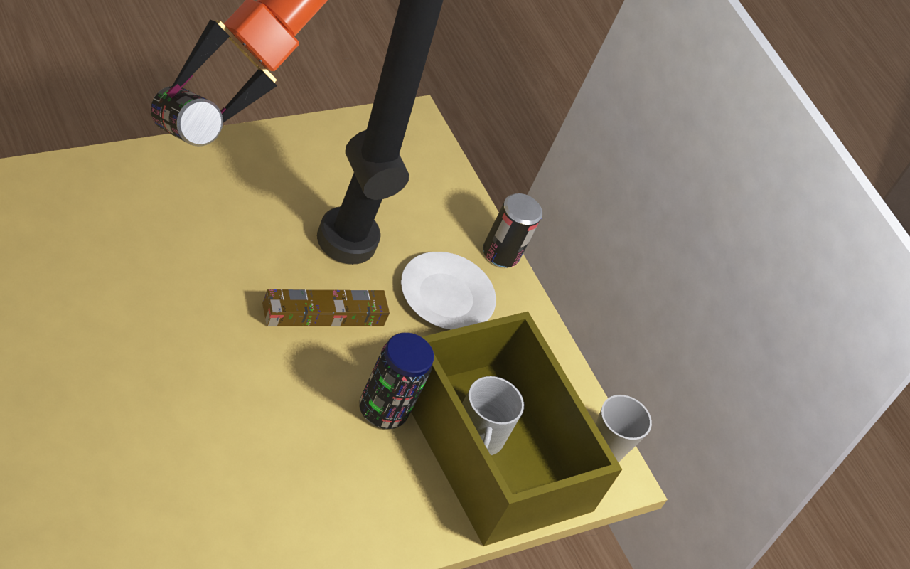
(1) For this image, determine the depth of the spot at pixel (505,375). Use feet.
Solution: About 9.2 ft.
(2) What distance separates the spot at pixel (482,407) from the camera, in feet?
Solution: Estimated at 9.0 ft.
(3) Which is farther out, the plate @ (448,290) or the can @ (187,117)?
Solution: the plate
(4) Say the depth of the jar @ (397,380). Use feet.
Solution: It's roughly 8.5 ft from the lens.
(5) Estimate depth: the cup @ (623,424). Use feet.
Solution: About 9.1 ft.
